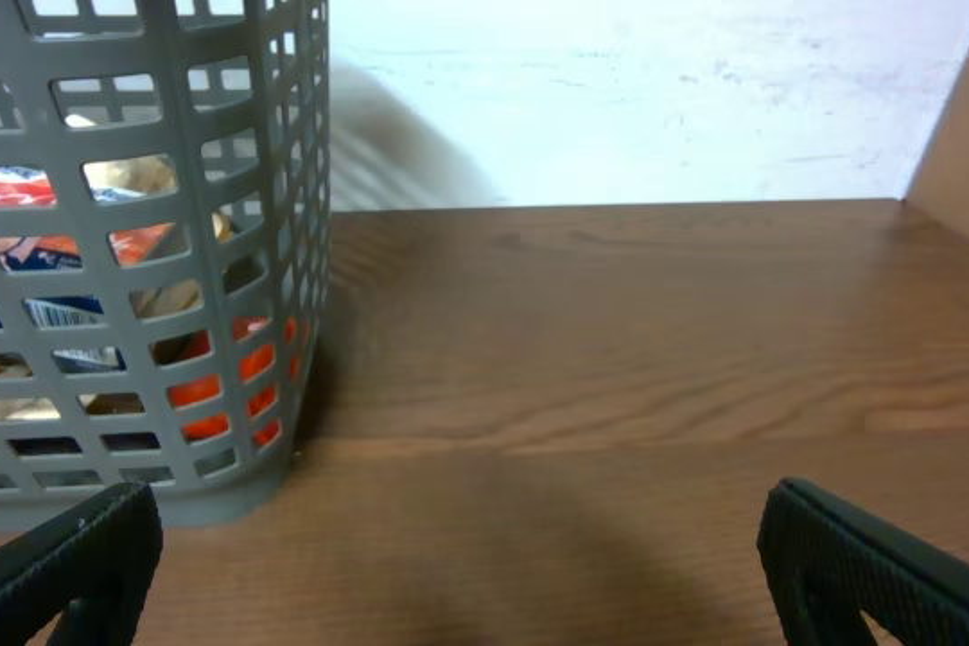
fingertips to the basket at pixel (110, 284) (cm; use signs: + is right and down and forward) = -11.4, -0.3, +10.4
